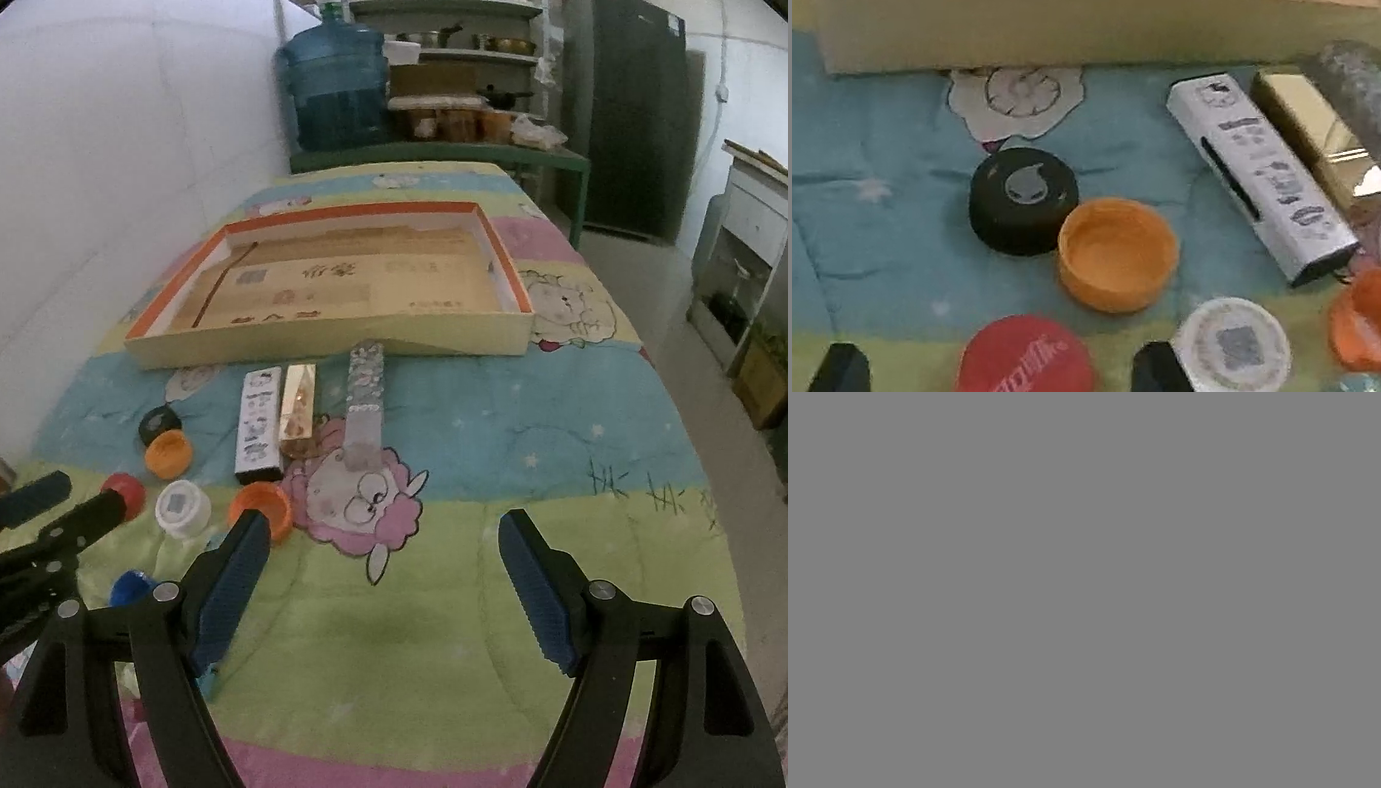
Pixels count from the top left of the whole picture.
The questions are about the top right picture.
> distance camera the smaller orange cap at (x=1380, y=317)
150 mm
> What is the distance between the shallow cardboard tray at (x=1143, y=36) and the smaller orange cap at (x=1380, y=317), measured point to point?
122 mm
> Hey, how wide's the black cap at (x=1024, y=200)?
27 mm
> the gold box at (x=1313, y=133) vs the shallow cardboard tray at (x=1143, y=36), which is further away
the shallow cardboard tray
